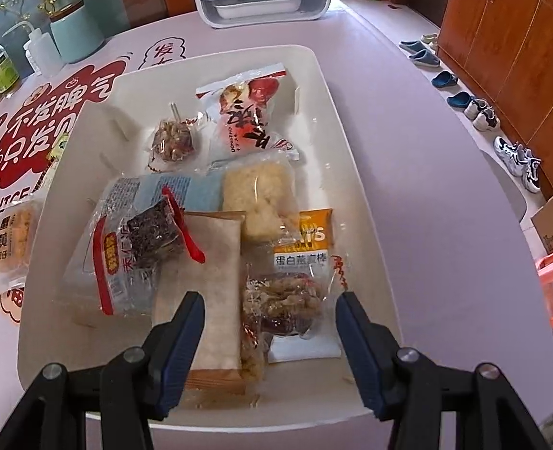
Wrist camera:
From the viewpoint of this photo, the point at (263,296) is 18.3 cm away.
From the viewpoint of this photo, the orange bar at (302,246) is 22.3 cm away.
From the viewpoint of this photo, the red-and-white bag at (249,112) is 24.9 cm away.
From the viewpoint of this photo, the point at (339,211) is 22.2 cm away.
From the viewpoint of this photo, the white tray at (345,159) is 19.7 cm away.
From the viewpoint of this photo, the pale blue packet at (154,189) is 23.7 cm away.
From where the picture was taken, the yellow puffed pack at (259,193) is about 23.2 cm away.
